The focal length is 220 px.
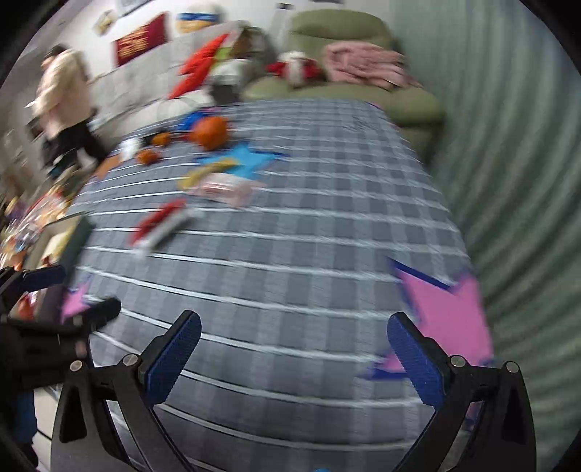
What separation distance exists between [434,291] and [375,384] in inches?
4.22

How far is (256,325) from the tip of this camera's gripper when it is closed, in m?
0.070

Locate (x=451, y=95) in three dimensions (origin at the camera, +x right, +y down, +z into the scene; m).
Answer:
(0.721, -0.692, 0.638)

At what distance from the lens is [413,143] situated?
2.862ft

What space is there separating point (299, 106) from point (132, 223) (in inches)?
17.30

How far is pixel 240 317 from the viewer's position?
0.619 feet

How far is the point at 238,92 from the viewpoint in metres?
0.888

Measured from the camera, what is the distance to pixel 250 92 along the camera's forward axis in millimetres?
839

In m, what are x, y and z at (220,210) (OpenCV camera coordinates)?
(-0.091, -0.048, 0.268)

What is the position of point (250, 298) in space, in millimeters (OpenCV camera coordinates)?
(-38, 46, 199)

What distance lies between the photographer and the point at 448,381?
5.3 cm

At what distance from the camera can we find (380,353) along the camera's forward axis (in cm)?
16.1

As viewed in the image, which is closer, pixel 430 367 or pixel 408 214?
pixel 430 367

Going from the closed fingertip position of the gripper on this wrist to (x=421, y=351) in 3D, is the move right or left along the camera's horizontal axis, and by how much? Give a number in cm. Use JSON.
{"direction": "right", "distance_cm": 4.9}

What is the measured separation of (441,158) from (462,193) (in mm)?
238

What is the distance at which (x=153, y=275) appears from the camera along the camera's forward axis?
21.8cm

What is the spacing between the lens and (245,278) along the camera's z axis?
8.31 inches

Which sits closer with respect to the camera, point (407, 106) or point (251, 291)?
point (251, 291)

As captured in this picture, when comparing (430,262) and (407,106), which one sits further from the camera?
(407,106)

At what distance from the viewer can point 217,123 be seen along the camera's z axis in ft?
1.087

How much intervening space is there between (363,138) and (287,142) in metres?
0.138

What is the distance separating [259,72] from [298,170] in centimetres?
124.3

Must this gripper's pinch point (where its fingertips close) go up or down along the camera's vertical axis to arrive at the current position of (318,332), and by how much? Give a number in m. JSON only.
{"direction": "down", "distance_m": 0.034}

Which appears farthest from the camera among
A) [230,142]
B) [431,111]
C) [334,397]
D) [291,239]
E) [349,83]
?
[349,83]

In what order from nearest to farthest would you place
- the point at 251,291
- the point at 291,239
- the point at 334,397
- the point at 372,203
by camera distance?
the point at 334,397 < the point at 251,291 < the point at 291,239 < the point at 372,203

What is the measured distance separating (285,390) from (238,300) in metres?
0.091

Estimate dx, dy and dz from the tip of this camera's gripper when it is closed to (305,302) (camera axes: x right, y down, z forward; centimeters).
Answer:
(1.0, 1.2, 6.5)
